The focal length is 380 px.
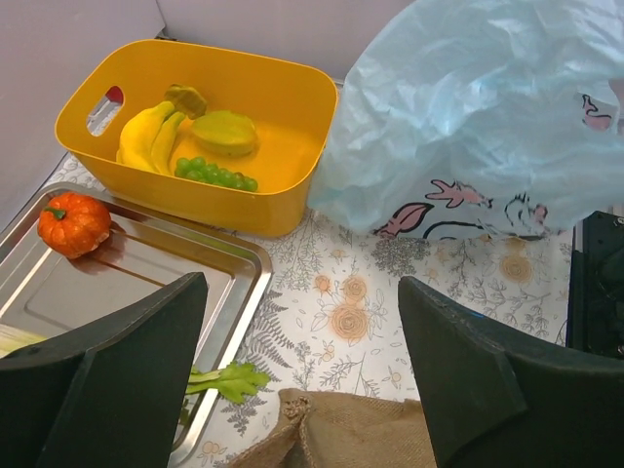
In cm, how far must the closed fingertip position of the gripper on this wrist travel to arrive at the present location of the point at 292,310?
30.6

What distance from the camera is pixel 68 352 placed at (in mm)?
72

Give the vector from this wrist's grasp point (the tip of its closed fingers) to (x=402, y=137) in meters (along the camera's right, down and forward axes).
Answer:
(0.086, -0.104, 0.179)

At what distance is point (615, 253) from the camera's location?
17.32 inches

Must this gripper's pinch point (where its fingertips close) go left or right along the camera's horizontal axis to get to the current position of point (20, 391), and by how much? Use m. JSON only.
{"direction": "left", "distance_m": 0.039}

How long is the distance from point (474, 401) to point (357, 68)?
13.01 inches

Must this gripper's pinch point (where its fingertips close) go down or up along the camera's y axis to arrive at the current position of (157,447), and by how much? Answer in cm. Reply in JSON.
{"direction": "down", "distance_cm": 3.9}

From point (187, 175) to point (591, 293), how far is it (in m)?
0.515

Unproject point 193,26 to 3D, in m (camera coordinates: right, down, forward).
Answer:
(-0.206, -0.391, 0.703)

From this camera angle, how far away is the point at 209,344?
1.401 feet

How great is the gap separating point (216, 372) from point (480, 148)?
1.076 feet

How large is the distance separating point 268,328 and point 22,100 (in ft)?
1.477

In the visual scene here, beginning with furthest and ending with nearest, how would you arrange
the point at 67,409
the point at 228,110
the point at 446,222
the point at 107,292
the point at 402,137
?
the point at 228,110
the point at 107,292
the point at 446,222
the point at 402,137
the point at 67,409

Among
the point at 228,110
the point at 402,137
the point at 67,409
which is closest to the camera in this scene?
the point at 67,409

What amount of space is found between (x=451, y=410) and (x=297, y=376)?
335 millimetres

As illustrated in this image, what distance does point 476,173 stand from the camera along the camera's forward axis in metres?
0.313

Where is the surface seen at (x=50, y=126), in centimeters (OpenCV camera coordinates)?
(-37.4, -16.4, 55.5)

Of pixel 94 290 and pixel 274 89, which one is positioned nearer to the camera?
pixel 94 290

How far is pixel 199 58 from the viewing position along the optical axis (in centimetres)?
51.7

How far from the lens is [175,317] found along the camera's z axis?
0.381 ft

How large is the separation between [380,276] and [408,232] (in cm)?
6.3

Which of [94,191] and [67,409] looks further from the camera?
[94,191]

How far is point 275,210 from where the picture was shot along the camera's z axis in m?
0.419

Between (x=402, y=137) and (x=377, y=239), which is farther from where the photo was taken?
(x=377, y=239)

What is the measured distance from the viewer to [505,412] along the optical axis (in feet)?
0.233

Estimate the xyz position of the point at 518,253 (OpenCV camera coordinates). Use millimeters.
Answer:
(272, 20, 483)

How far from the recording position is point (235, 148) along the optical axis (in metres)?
0.531
